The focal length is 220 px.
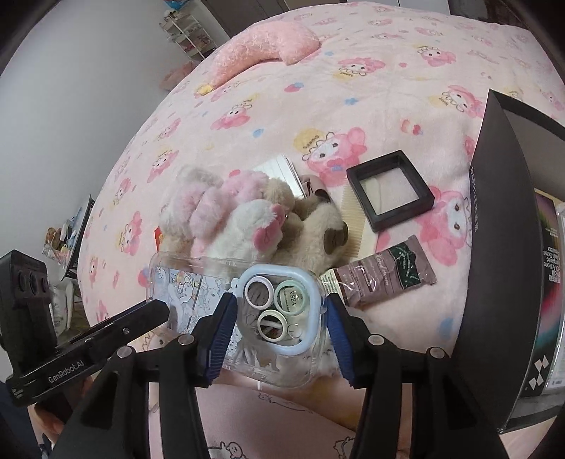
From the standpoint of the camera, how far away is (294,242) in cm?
16.3

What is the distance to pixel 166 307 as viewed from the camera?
14.1cm

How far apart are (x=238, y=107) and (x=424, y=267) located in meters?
0.38

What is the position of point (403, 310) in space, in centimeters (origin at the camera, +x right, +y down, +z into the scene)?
(9.8, 5.5, 14.6)

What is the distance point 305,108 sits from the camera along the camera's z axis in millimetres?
275

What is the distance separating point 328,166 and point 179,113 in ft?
1.61

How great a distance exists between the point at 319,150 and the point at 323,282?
163 mm

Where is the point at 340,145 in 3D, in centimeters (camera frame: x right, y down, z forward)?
(7.2, -11.4, 23.3)

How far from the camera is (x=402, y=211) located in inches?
6.69

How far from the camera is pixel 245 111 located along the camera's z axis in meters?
0.32

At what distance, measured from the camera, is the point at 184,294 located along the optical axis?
0.480ft

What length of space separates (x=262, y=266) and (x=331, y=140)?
0.20m

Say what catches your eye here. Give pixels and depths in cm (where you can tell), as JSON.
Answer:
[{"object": "comb", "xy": [357, 226], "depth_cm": 19.7}, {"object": "tall black box", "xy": [501, 268]}, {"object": "brown sachet", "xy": [385, 279], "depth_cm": 14.9}, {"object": "pink pillow", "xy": [268, 53]}]

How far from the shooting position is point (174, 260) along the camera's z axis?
0.506 ft

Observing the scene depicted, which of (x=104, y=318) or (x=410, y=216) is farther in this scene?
(x=104, y=318)

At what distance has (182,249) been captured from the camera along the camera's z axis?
16.9cm
